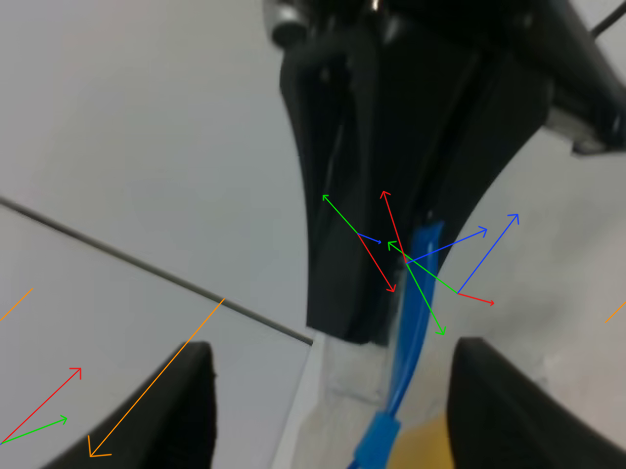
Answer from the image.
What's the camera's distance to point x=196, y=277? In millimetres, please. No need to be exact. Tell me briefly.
Close to 526 millimeters.

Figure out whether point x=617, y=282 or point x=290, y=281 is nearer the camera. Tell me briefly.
Point x=617, y=282 is the nearer one.

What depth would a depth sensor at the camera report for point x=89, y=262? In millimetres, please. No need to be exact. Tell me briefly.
Close to 500 millimeters.

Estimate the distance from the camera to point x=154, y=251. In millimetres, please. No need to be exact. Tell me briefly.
I'd estimate 515 millimeters.

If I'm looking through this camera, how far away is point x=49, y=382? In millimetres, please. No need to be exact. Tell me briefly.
Point x=49, y=382 sits about 496 millimeters away.

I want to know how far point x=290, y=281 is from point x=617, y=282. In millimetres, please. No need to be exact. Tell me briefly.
It comes to 314 millimeters.

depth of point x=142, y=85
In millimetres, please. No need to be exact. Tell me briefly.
Looks like 507 millimeters.

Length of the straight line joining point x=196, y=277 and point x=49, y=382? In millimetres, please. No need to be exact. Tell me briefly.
Straight line: 145 millimeters.

